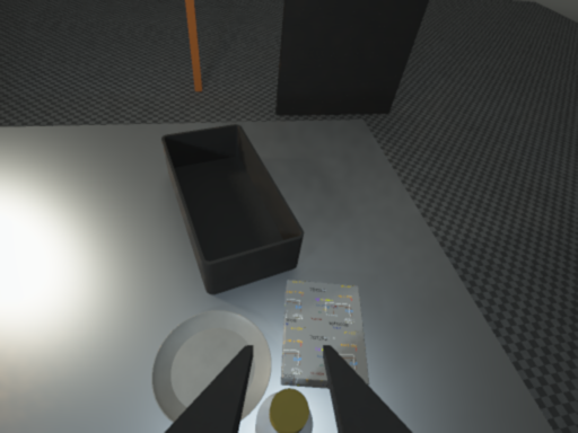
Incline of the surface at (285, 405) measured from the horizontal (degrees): 0 degrees
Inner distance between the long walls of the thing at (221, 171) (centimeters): 13.3 centimeters
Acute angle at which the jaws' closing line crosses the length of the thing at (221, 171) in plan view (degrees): 66 degrees
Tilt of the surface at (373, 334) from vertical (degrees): 90 degrees
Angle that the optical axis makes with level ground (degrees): 47 degrees
